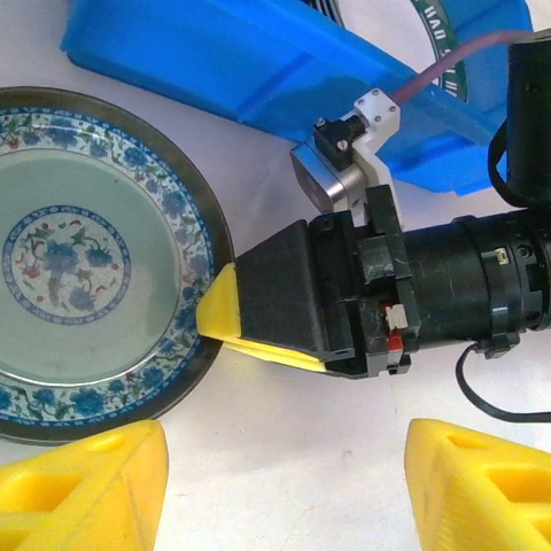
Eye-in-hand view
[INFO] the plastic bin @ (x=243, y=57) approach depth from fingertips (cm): 17.5
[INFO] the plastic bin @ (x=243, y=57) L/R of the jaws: left
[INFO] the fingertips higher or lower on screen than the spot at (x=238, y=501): higher
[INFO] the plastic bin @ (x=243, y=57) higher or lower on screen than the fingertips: higher
